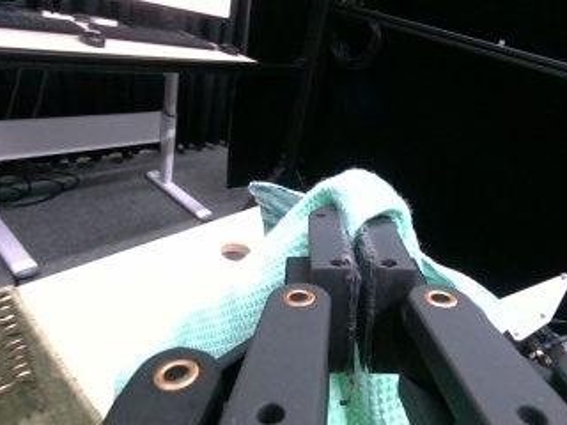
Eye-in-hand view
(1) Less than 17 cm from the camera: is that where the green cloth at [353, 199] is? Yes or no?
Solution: yes
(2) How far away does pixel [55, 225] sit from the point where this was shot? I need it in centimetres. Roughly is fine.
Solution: 163
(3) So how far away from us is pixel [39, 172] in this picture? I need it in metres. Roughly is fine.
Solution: 1.96
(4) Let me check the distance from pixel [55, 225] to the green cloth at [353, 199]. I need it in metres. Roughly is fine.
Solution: 1.79
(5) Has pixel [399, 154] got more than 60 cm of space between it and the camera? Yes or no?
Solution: yes
